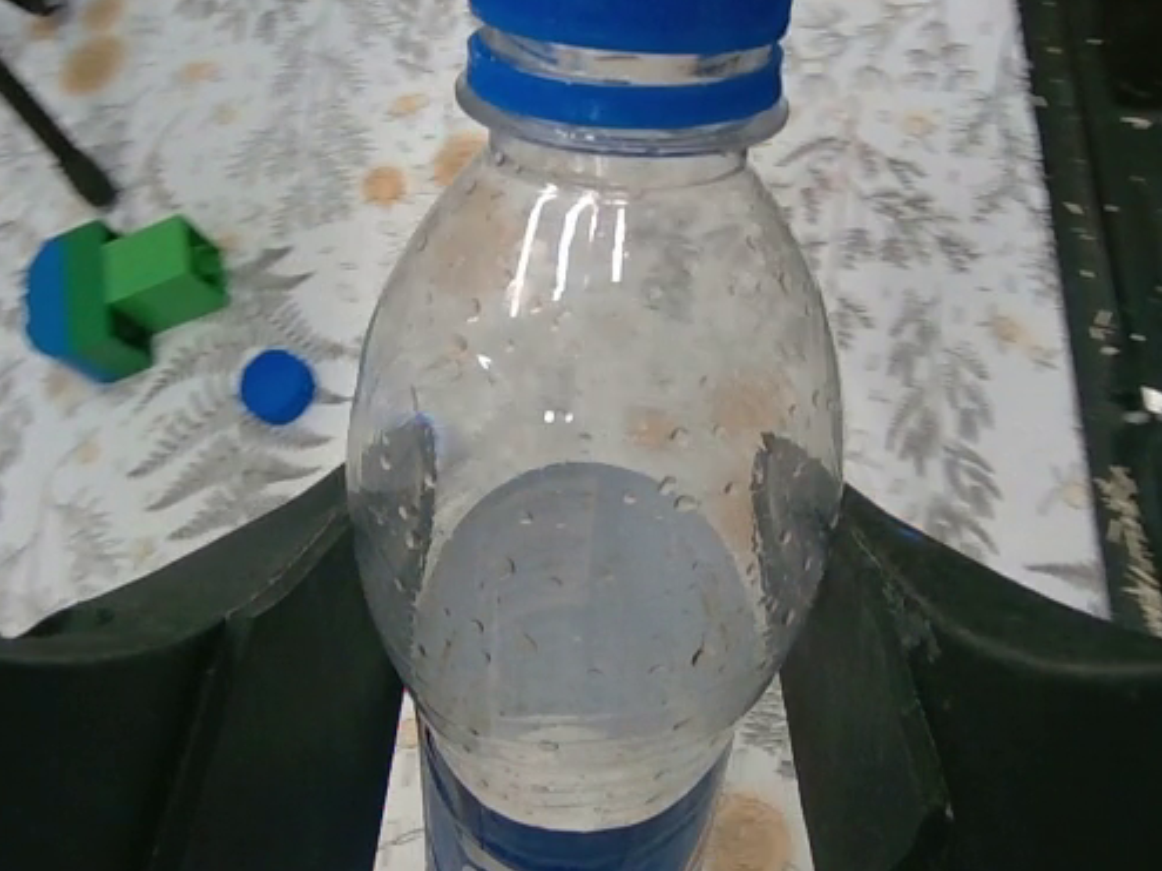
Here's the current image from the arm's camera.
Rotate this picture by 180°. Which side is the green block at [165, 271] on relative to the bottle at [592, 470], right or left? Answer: Right.
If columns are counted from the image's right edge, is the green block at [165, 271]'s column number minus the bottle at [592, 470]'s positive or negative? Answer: Positive.
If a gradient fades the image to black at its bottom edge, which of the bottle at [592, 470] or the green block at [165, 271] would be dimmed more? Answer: The bottle.
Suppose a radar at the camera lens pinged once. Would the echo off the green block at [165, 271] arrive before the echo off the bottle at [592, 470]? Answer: No.
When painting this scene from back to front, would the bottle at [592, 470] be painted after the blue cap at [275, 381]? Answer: Yes.
